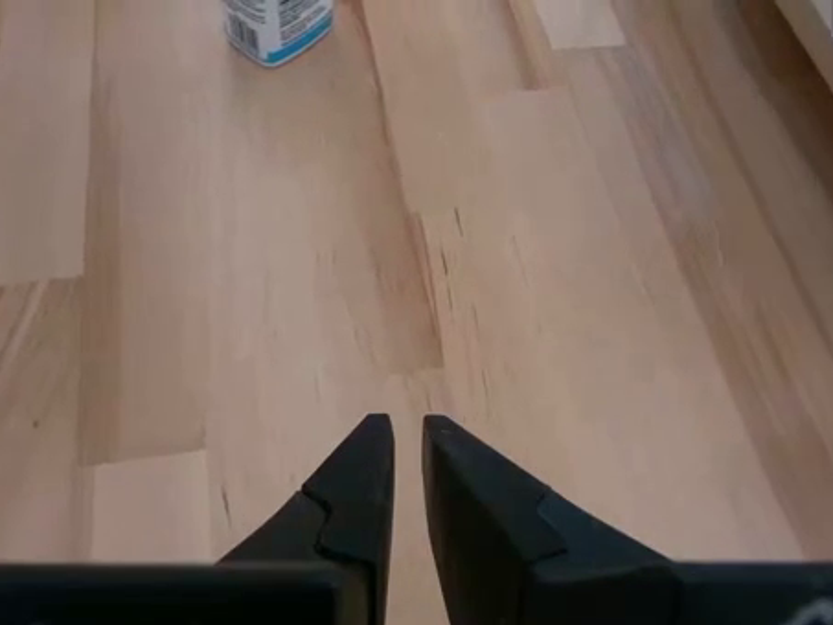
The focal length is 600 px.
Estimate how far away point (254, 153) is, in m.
0.272
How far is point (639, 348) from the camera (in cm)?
24.1
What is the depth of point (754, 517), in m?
0.215
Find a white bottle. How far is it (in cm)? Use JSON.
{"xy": [276, 28], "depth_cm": 27.5}
